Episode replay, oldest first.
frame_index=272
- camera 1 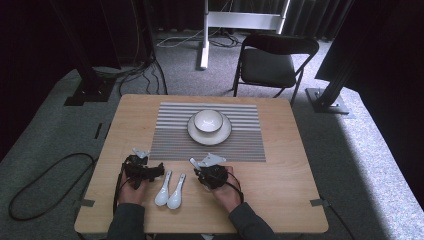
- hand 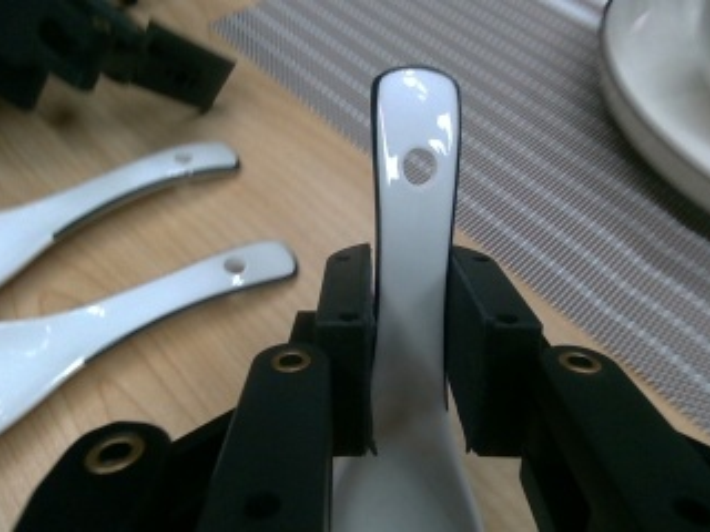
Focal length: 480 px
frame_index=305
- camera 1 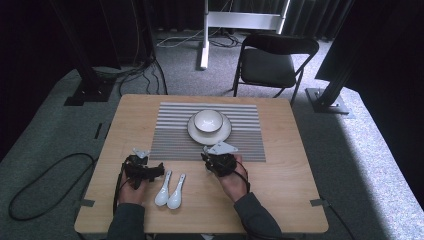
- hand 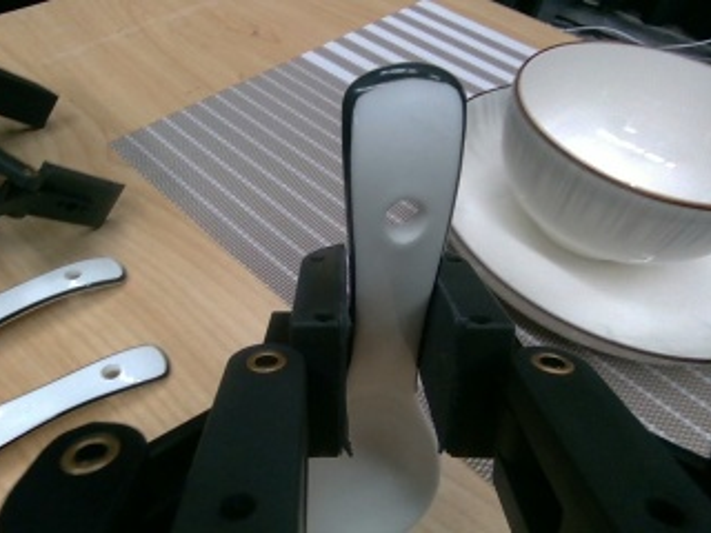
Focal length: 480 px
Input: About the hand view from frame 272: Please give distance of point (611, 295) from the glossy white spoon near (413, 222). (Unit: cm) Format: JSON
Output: {"answer_cm": 10.7}
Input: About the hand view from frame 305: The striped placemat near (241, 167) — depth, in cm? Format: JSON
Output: {"answer_cm": 26.7}
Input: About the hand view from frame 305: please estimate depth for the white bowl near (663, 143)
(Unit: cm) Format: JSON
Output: {"answer_cm": 22.9}
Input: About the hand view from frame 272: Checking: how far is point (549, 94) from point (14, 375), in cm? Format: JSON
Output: {"answer_cm": 22.9}
